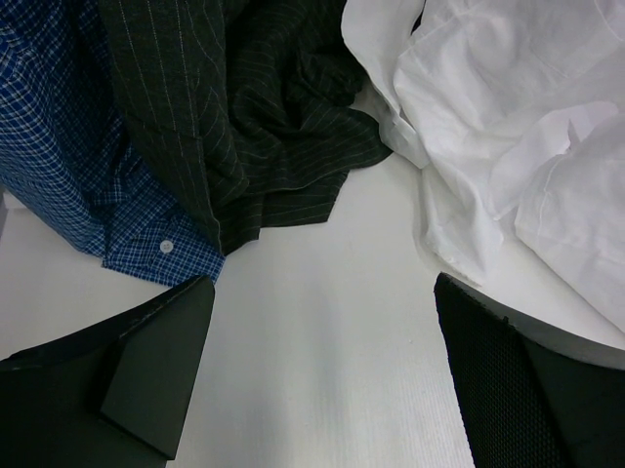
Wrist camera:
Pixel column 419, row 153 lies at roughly 428 mm from the camera.
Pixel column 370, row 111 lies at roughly 495 mm from the camera.
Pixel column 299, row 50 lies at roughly 445 mm from the camera.
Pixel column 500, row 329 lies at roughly 93 mm from the camera.
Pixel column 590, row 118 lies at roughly 533 mm from the camera.
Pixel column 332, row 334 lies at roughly 375 mm from the camera.
